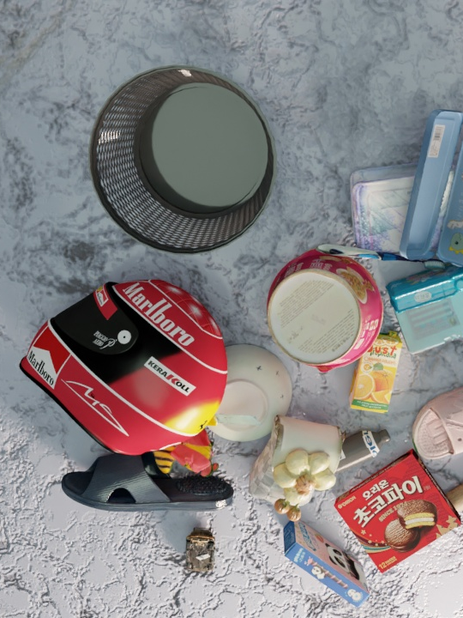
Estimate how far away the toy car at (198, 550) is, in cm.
127.3
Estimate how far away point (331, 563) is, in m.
1.250
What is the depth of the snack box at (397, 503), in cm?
125.5
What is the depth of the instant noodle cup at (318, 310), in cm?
114.1
